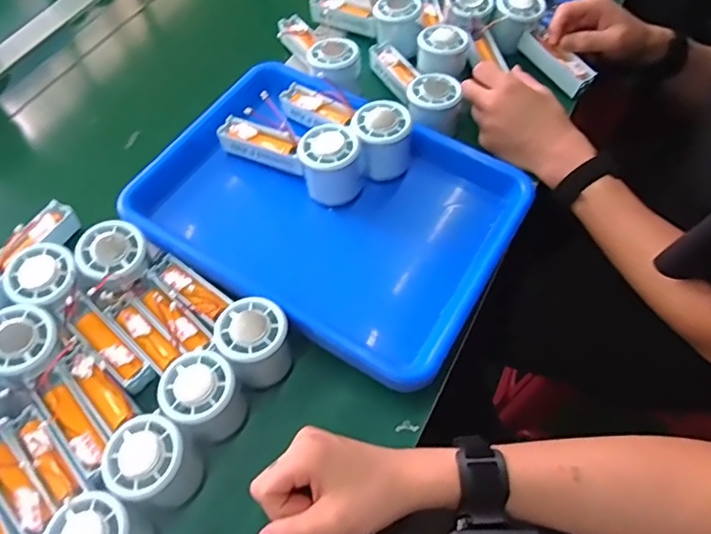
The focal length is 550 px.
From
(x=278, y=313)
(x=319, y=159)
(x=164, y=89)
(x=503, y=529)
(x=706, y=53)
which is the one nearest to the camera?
(x=503, y=529)

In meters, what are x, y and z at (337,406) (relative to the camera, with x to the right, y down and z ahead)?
(-0.016, 0.121, 0.480)

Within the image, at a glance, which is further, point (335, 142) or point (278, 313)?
point (335, 142)

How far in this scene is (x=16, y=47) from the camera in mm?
719

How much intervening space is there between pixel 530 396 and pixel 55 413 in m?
0.873

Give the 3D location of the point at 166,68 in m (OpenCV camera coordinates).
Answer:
(-0.401, -0.421, 1.145)

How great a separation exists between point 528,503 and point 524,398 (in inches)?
28.06

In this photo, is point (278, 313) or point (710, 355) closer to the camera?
point (278, 313)

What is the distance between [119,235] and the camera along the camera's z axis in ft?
1.559

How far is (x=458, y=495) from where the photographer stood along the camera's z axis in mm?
392

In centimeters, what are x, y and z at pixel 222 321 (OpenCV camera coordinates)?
(-10.8, 4.4, 44.2)

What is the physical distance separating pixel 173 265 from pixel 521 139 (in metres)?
0.374

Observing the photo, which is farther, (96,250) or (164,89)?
(164,89)

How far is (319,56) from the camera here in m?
0.603

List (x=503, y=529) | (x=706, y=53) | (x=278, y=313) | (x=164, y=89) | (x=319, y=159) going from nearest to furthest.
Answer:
(x=503, y=529), (x=278, y=313), (x=319, y=159), (x=706, y=53), (x=164, y=89)

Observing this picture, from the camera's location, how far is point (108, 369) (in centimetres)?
44.6

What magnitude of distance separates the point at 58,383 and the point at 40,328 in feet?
0.154

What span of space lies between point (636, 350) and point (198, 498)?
22.47 inches

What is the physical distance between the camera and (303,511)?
0.373 m

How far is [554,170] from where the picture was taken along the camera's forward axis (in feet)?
1.867

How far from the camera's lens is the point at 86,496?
0.370m

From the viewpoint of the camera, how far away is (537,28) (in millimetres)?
665

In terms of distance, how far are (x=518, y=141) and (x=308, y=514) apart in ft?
1.371
